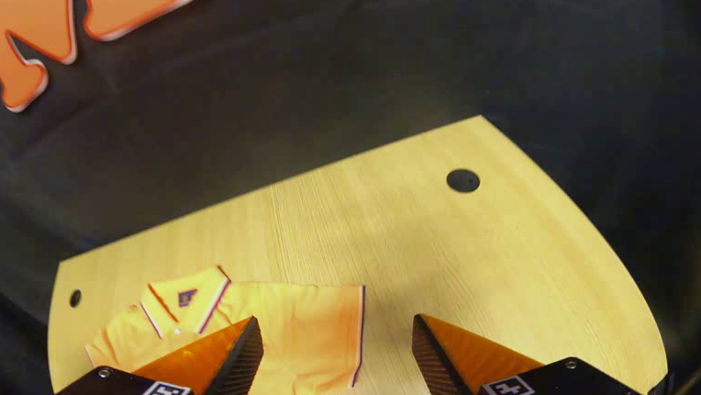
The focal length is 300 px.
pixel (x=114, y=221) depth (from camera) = 18.0 in
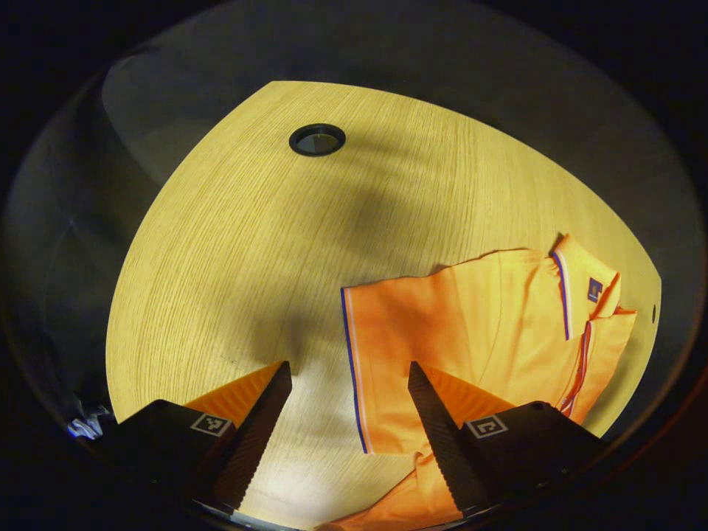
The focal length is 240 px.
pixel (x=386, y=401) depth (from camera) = 5.9 in
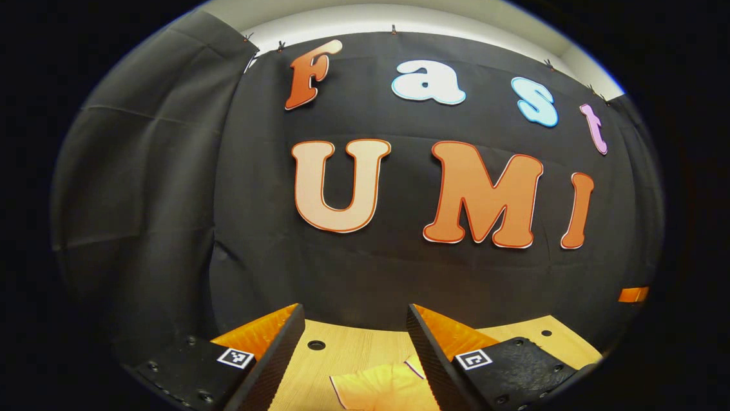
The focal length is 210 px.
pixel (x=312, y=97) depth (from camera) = 24.2 in
